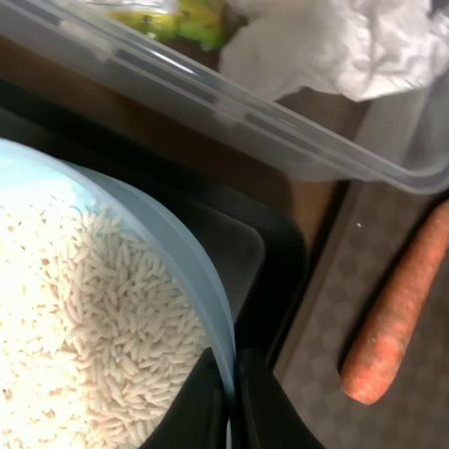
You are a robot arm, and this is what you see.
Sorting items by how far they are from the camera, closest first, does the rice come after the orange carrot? no
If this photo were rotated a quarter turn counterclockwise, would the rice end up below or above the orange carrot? below
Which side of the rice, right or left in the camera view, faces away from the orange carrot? left
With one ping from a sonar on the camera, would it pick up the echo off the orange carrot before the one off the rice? no
